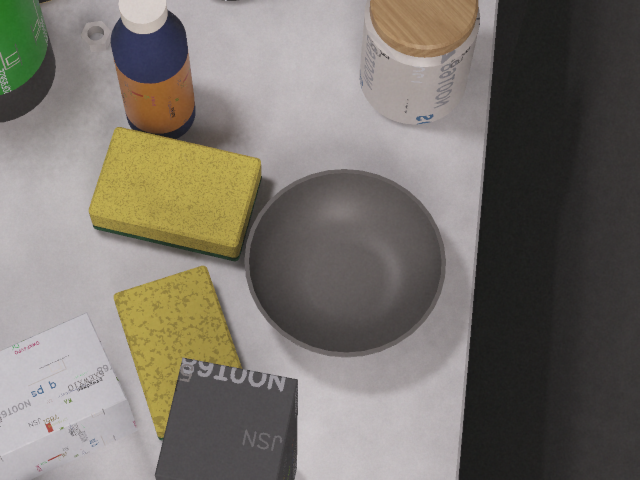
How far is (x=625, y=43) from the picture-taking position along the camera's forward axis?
99.1cm

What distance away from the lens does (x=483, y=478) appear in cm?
161.7

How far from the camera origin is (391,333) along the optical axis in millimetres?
1044

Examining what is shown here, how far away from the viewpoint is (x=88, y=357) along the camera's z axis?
975 mm

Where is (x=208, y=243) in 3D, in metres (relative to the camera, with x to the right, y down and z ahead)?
(-0.076, 0.002, 1.060)

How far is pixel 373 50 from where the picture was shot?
1.053m

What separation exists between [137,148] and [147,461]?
0.711ft

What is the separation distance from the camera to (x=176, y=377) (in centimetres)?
102.3

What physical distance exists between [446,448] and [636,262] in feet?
0.759

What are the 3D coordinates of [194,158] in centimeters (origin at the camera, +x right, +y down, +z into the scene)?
(-8.7, -5.6, 107.8)

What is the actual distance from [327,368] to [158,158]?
187 mm

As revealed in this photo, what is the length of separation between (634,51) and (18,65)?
1.355ft

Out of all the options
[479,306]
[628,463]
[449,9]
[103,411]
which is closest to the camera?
[628,463]

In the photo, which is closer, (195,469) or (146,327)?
(195,469)

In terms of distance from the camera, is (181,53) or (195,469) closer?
(195,469)

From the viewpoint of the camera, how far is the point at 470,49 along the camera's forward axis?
1.051 metres

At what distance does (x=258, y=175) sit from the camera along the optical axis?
42.56 inches

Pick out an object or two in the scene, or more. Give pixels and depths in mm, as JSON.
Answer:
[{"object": "sponge", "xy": [176, 193], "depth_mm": 1068}]
